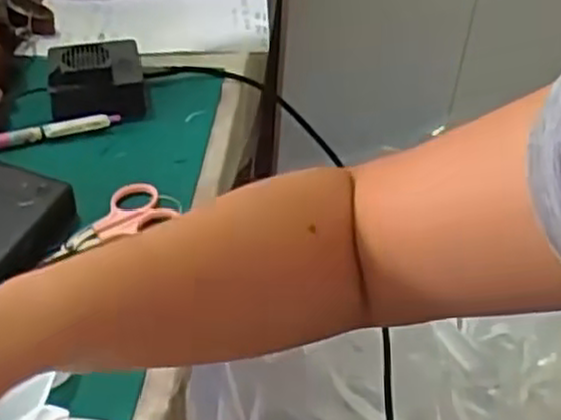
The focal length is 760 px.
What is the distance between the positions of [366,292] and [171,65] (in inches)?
13.67

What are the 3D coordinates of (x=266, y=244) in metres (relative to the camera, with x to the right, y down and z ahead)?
(-0.008, 0.016, 0.364)

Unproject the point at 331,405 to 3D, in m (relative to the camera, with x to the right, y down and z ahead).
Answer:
(0.049, 0.198, 0.783)

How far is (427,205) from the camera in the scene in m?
0.367

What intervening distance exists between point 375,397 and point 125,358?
0.483 metres

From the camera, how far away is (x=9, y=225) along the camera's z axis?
490 millimetres

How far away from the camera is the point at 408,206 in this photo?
1.222 ft

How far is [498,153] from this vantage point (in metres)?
0.357

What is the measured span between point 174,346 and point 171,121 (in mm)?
299

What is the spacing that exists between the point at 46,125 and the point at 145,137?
0.258 ft

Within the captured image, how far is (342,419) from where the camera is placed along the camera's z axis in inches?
30.88

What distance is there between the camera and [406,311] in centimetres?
42.5

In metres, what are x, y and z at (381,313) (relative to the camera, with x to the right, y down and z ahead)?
(0.054, 0.057, 0.428)

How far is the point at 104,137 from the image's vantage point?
0.585m

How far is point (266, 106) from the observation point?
681 millimetres

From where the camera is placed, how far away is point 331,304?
402mm

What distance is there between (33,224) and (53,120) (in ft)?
0.434
